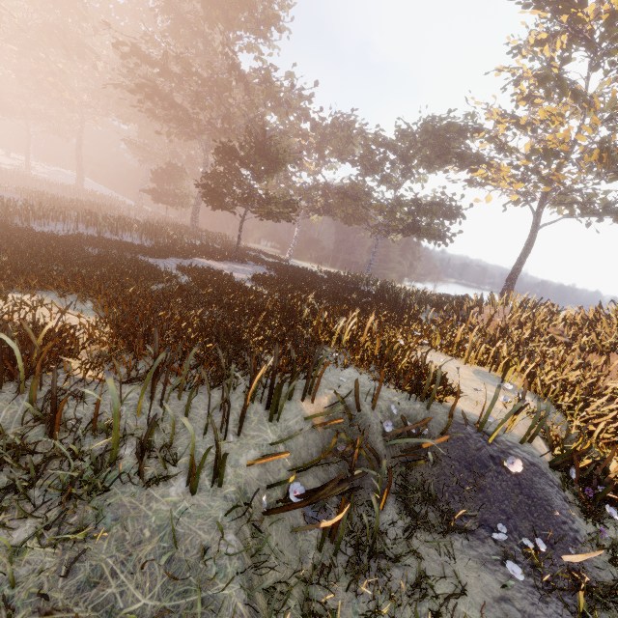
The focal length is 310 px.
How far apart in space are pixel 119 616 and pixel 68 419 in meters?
2.44

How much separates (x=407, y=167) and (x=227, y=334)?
32625 millimetres

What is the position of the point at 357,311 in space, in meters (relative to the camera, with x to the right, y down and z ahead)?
(1.67, 0.08, 10.55)

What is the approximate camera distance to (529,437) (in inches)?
259

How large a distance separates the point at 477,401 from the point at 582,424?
12.0 feet

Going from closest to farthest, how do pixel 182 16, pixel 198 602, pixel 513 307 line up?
pixel 198 602
pixel 513 307
pixel 182 16

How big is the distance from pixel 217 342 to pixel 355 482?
13.1ft

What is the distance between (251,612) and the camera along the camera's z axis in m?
2.65

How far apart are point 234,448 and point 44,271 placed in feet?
29.9

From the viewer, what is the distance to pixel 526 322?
15.4 m

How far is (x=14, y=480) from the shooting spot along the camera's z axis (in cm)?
296

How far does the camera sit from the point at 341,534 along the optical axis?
4094mm

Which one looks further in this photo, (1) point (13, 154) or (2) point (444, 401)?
(1) point (13, 154)

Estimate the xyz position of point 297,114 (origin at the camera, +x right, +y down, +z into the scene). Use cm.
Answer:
(-125, -2198, 3491)

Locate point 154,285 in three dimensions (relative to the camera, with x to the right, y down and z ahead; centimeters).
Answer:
(-515, -79, 1033)

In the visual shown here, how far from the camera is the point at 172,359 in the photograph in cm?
457

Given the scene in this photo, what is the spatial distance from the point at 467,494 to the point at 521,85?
40.5 m

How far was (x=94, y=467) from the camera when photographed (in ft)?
10.3

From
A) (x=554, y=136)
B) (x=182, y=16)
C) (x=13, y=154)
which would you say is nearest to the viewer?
(x=554, y=136)

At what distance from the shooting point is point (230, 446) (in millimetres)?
4219

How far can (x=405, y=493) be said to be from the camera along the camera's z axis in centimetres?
502

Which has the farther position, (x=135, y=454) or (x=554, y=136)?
(x=554, y=136)
